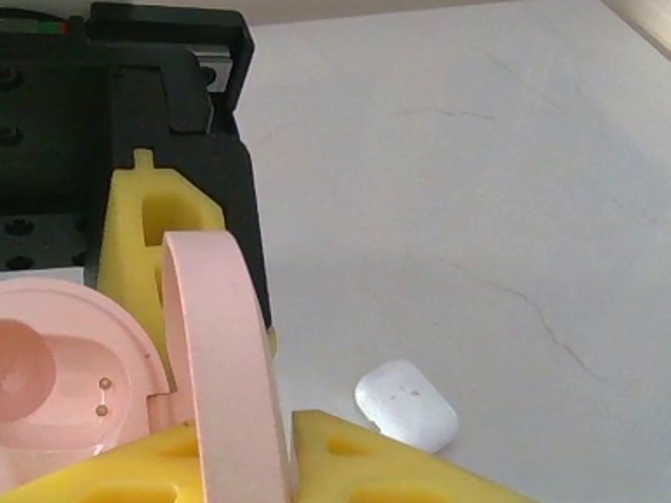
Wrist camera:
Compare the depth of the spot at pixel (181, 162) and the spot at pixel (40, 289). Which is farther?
That would be the spot at pixel (181, 162).
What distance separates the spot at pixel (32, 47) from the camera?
0.116 m from the camera.
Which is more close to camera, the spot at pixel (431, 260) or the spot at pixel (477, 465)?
The spot at pixel (477, 465) is closer to the camera.
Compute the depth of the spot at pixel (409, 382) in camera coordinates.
About 0.425 m.
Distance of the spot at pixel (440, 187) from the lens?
That's 0.577 m.
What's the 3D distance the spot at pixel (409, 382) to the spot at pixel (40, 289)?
Best guess: 0.350 m.
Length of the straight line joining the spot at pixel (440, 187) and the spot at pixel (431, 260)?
roughly 0.083 m
